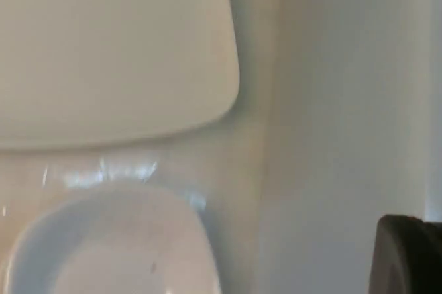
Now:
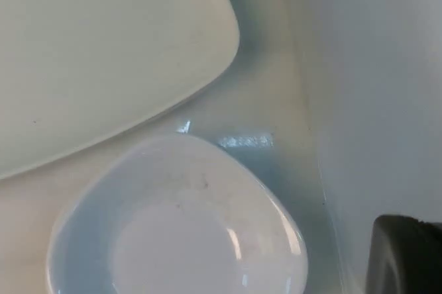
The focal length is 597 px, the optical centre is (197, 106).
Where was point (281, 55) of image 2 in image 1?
[256, 121]
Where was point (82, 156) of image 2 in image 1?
[60, 152]
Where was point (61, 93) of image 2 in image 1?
[62, 89]
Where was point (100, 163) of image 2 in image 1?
[74, 164]
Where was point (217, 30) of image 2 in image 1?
[216, 81]
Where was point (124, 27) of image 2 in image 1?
[135, 49]
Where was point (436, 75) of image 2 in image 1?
[406, 182]
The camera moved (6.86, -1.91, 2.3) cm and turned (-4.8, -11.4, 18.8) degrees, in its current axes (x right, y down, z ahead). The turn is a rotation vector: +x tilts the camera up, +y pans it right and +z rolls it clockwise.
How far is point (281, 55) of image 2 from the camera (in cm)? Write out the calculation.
Same point in image 1: (256, 121)
Lens distortion: small
Corrected for the turn = (256, 121) rotated by (4.8, 11.4, -18.8) degrees = (372, 31)
Disparity in x = 372 - 281 = 91 px
Pixels from centre = 372 - 197 = 175 px
Depth = (focal length * move right - pixels from centre * move ahead) / disparity = (597 * 6.86 - 175 * 2.3) / 91 = (4095.42 - 402.5) / 91 = 3692.92 / 91 = 40.6 cm
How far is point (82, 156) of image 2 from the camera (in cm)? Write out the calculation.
Same point in image 1: (60, 152)
Lens distortion: small
Corrected for the turn = (60, 152) rotated by (4.8, 11.4, -18.8) degrees = (193, 124)
Disparity in x = 193 - 82 = 111 px
Pixels from centre = 193 - 197 = -4 px
Depth = (focal length * move right - pixels from centre * move ahead) / disparity = (597 * 6.86 - (-4) * 2.3) / 111 = (4095.42 - (-9.2)) / 111 = 4104.62 / 111 = 37.0 cm
